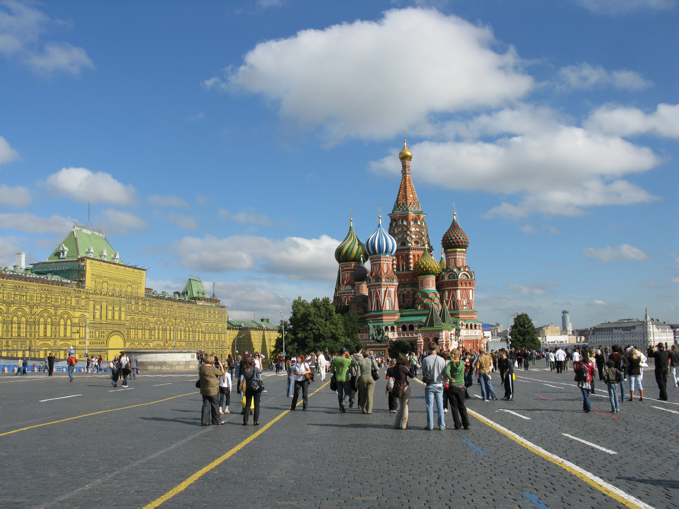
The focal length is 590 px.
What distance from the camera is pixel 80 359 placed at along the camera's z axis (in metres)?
70.1

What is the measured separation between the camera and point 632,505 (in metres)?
6.35

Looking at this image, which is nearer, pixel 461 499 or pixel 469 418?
pixel 461 499

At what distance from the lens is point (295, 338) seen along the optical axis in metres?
79.9

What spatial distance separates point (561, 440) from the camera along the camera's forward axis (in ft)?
35.0

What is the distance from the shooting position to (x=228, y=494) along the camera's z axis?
6.82 metres

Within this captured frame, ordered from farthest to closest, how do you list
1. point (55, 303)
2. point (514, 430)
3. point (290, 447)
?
point (55, 303) > point (514, 430) > point (290, 447)

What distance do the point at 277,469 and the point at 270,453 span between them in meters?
1.36

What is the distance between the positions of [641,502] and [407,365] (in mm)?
7532

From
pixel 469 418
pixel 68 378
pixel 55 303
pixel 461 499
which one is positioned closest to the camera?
pixel 461 499

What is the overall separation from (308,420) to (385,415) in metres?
2.31

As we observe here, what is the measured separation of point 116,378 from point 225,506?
22.2 metres

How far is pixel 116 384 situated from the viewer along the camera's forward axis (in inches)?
1086

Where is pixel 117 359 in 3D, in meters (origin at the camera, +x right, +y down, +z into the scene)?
(-10.28, 4.86, 27.19)

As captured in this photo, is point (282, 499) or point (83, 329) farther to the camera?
point (83, 329)

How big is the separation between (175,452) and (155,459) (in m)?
0.67

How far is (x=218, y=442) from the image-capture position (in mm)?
10547

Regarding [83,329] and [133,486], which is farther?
[83,329]

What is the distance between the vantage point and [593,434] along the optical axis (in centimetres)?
1139

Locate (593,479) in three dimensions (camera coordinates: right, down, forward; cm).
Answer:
(327, 290, 755)

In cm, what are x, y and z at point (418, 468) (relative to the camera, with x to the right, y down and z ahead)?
(111, 302, 825)

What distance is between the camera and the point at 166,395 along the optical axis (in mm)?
21703

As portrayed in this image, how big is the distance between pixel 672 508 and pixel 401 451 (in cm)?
427
